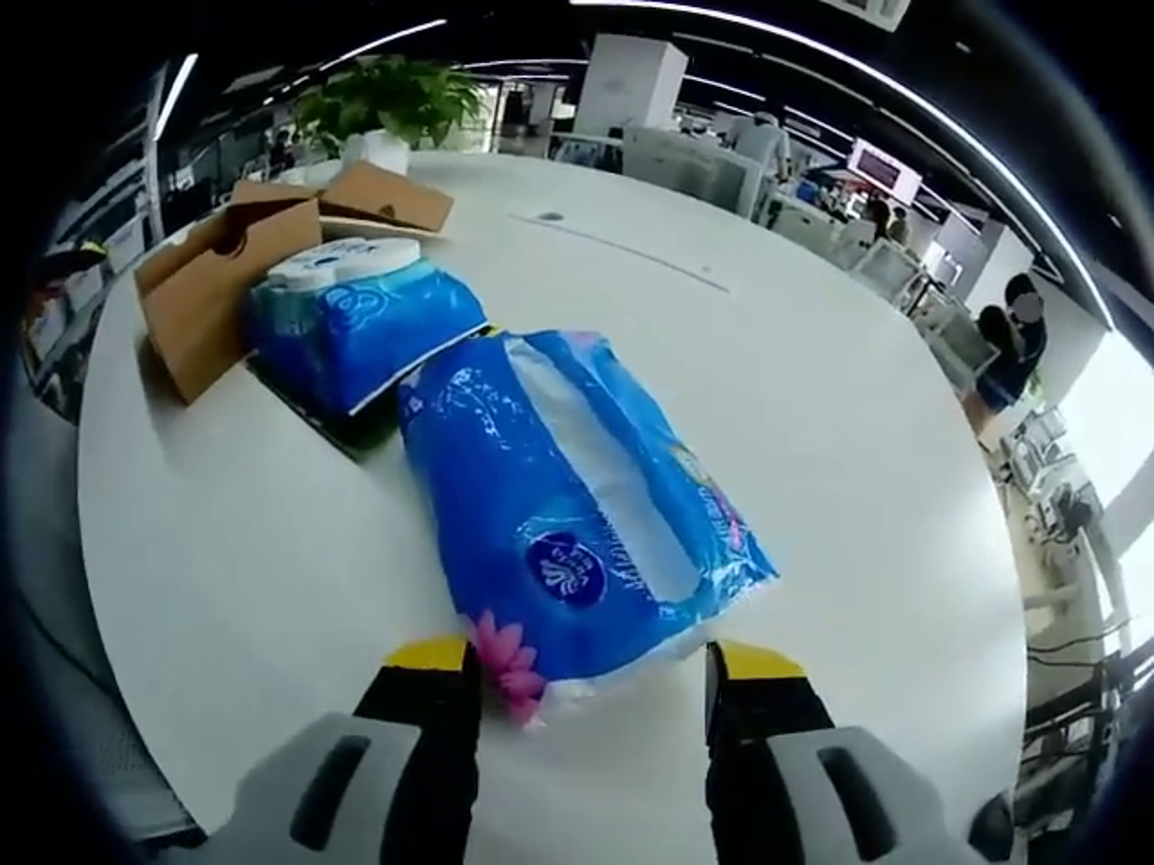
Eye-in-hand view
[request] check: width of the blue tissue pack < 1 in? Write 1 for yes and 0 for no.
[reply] 0
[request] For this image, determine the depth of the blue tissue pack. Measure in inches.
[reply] 3.6 in.
